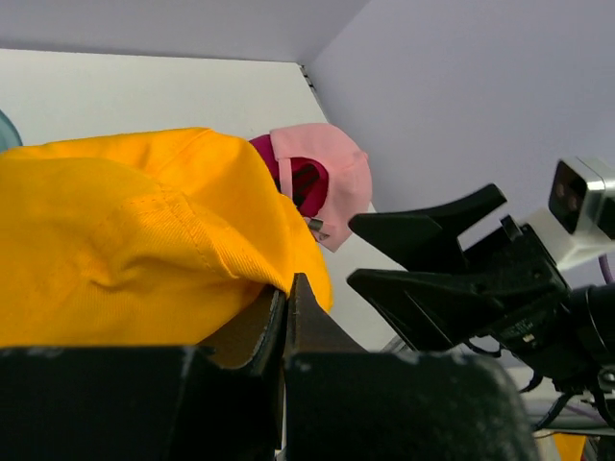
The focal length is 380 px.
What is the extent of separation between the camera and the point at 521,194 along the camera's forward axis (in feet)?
2.581

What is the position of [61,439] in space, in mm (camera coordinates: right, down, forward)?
(-19, 16, 29)

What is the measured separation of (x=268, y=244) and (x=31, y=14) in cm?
59.7

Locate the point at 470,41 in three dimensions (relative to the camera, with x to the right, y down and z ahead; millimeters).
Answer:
(336, -393, 761)

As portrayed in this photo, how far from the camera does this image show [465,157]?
838mm

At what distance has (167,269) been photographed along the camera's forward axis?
0.124 m

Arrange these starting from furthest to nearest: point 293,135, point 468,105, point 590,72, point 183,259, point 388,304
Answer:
point 468,105
point 590,72
point 293,135
point 388,304
point 183,259

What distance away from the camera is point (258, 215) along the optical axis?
0.499 ft

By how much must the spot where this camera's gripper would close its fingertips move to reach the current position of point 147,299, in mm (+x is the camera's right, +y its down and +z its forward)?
(-47, 4, -25)

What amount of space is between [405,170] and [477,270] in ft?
2.287

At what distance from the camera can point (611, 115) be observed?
2.146 feet

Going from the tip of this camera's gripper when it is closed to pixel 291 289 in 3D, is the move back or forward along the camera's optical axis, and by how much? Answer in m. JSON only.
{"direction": "back", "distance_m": 0.028}

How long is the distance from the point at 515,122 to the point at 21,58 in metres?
0.860

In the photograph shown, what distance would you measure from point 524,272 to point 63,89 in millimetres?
642

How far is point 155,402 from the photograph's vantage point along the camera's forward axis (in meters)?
0.030

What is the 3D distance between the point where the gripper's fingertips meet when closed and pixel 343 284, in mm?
641

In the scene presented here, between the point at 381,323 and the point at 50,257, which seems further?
the point at 381,323

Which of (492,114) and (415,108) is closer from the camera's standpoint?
(492,114)

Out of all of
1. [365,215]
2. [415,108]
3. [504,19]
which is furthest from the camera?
[415,108]

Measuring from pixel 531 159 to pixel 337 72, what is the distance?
1.676 ft

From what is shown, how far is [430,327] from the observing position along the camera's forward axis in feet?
0.837

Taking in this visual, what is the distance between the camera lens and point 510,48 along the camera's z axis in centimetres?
72.2

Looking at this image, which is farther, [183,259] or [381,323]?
[381,323]

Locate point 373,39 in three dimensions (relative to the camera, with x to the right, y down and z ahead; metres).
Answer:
(0.161, -0.462, 0.888)

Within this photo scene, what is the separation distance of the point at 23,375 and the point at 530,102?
0.876m

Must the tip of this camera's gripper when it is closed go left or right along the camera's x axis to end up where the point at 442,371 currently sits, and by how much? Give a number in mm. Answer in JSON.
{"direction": "right", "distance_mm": 17}

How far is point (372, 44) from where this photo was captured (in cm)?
89.3
